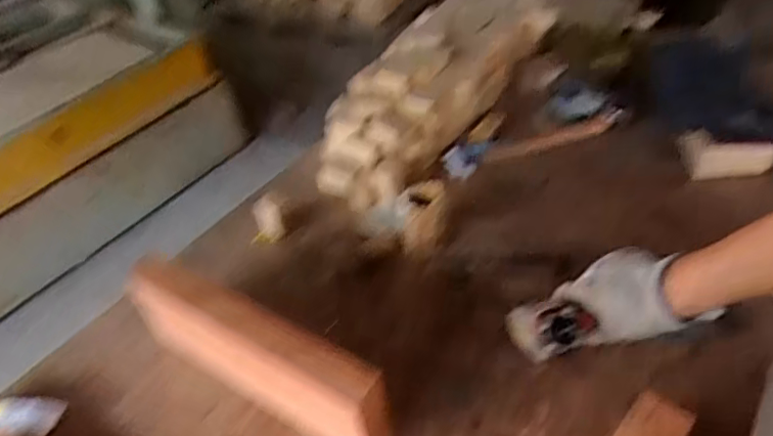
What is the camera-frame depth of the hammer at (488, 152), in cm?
103.2
